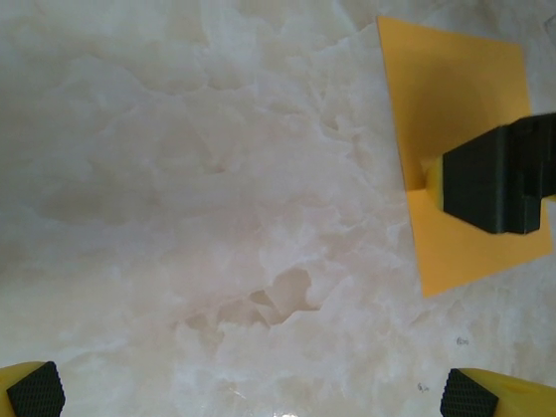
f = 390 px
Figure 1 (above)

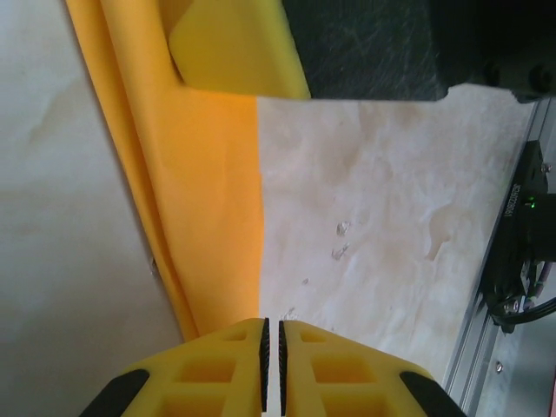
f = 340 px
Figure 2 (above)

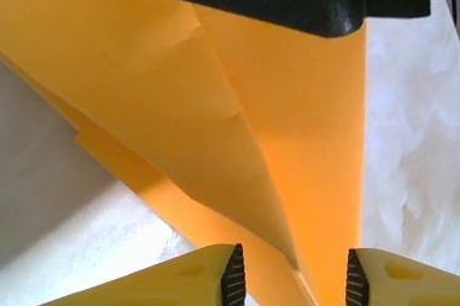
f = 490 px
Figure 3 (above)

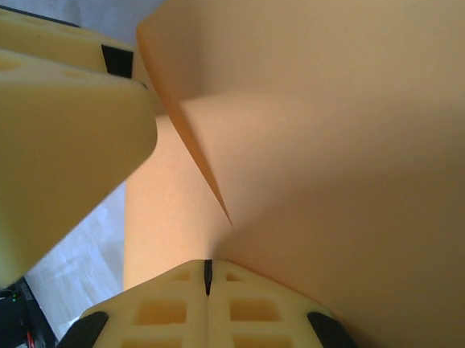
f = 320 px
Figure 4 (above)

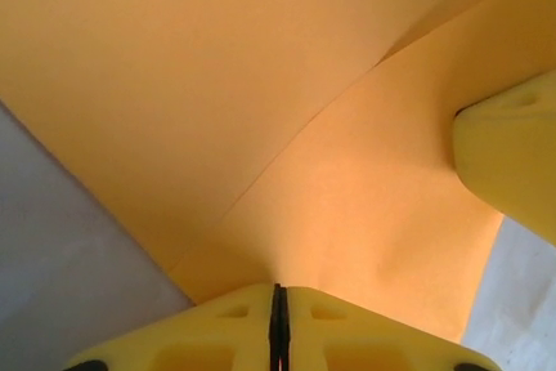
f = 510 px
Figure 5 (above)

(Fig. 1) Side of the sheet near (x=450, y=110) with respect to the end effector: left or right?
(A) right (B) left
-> A
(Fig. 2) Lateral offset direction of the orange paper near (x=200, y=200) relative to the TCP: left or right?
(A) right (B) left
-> B
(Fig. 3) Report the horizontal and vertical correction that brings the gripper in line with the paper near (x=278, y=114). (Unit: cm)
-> Left: 0.5 cm, up: 0.5 cm
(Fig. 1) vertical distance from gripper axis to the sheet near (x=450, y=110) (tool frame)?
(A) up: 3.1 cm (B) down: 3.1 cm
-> A
